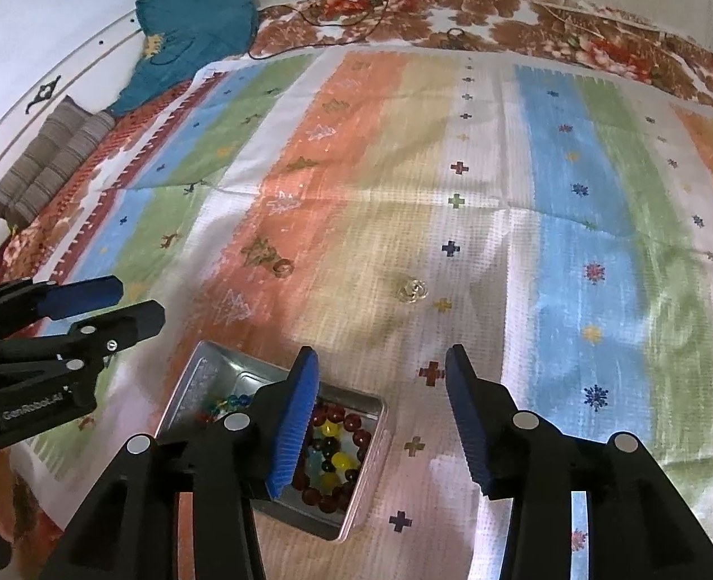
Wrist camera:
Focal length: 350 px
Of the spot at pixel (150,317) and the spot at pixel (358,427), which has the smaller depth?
The spot at pixel (150,317)
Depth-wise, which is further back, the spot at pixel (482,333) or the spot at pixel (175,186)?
The spot at pixel (175,186)
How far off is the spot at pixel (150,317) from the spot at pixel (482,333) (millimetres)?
Roughly 228 mm
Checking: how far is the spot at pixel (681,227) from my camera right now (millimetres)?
Roughly 263 mm
